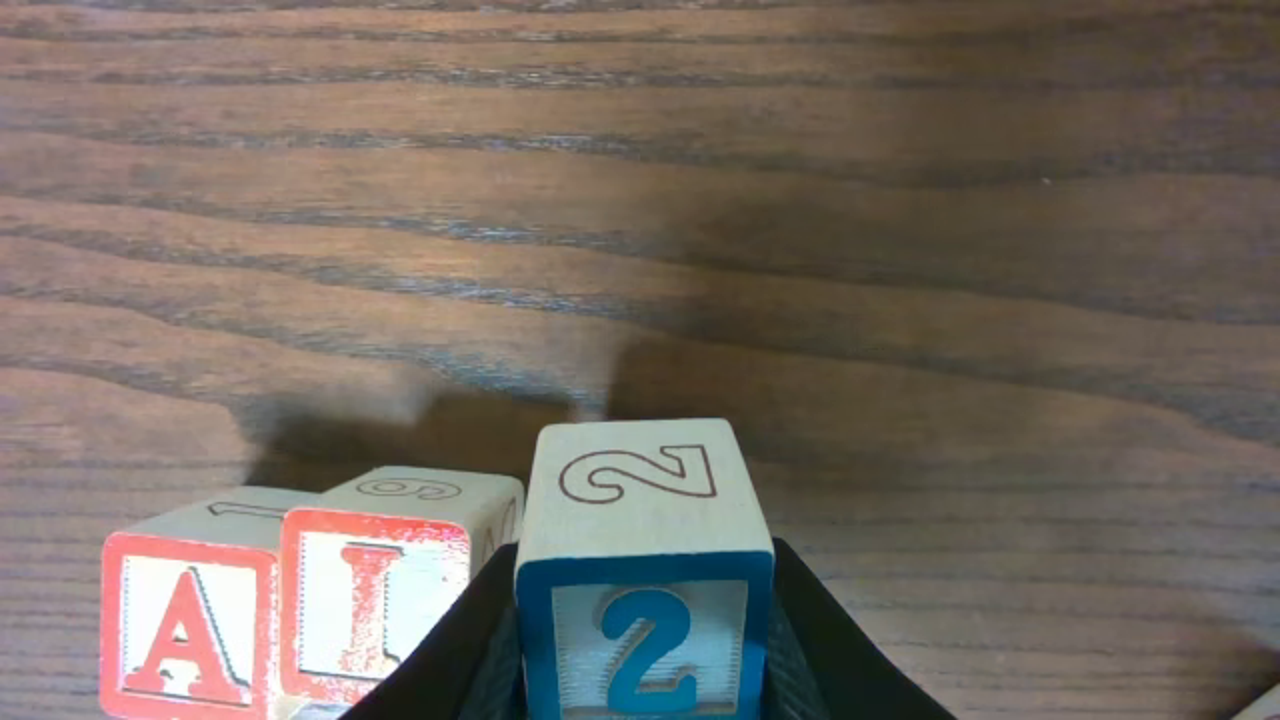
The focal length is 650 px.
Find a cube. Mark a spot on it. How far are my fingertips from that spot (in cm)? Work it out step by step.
Where the fingertips would meet: at (632, 595), depth ≈ 9.5 cm
Cube: at (647, 543), depth ≈ 7.6 cm
Forward = object depth - fingertip depth = 7.6 - 9.5 = -1.9 cm
Right of the fingertips ≈ 0.2 cm
Down from the fingertips ≈ -1.3 cm
Total distance = √(forward² + right² + down²) = √((-1.9)² + 0.2² + (-1.3)²) = 2.3 cm
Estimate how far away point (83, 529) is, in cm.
13.4
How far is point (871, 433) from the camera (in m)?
0.117
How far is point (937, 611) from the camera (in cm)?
11.8
